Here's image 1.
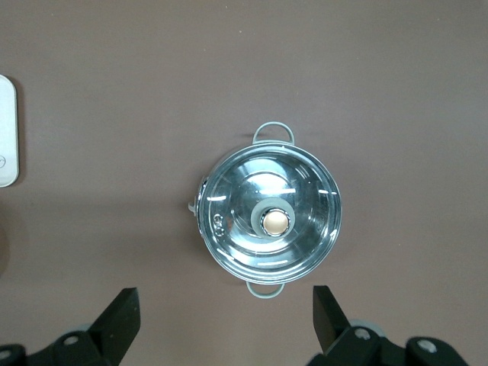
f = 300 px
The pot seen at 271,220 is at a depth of 44.5 cm.
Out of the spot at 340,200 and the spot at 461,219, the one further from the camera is the spot at 461,219.
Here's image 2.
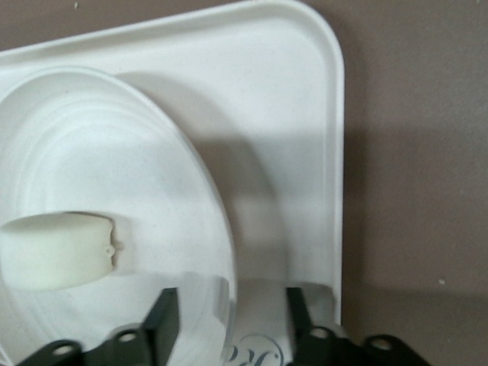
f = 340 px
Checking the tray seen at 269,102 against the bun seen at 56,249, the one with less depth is the tray.
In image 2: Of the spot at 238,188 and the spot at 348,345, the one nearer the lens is the spot at 348,345.
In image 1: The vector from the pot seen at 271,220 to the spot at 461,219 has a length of 48.2 cm.
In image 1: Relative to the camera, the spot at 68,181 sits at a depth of 59.6 cm.
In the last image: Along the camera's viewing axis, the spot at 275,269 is 15.8 cm out.
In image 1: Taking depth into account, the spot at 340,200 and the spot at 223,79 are 32.8 cm apart.
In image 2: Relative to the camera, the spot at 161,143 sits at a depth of 17.0 cm.
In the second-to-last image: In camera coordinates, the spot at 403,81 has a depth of 61.2 cm.
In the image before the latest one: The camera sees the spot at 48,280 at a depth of 61.2 cm.
